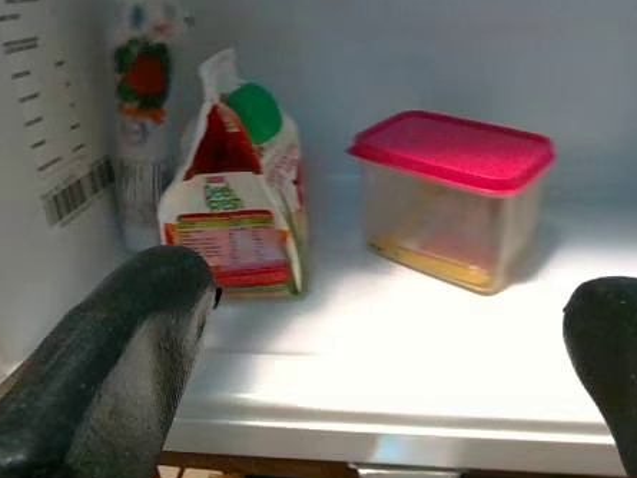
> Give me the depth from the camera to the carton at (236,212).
Roughly 28.0 centimeters.
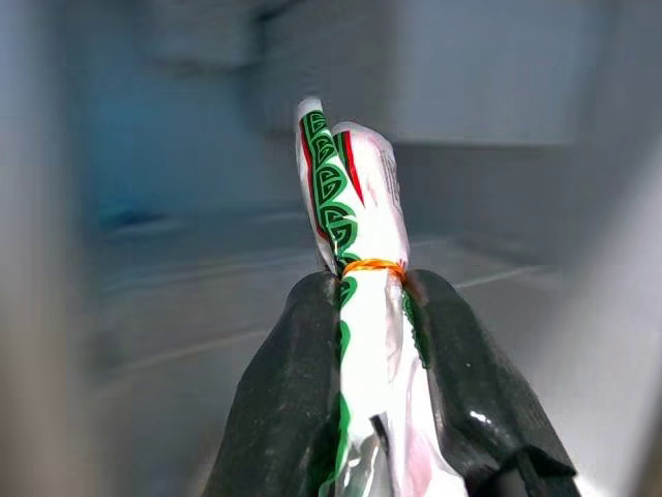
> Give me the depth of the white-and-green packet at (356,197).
Roughly 9.5 centimeters.
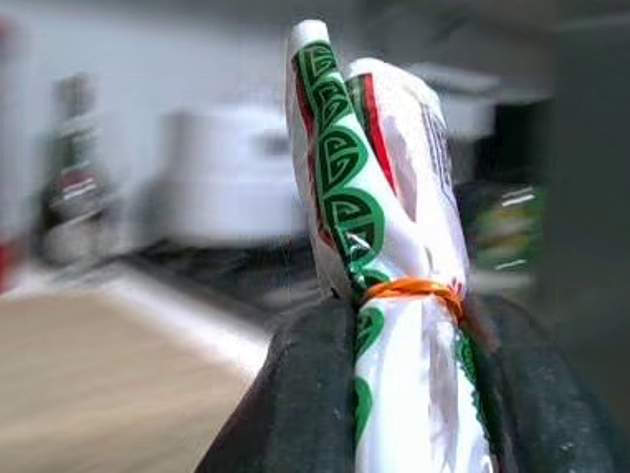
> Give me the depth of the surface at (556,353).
Roughly 7.2 centimeters.
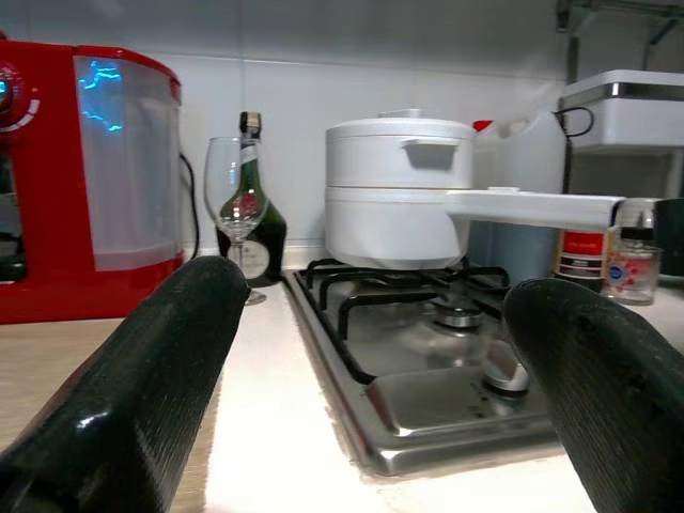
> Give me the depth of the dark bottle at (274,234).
Roughly 57.2 centimeters.
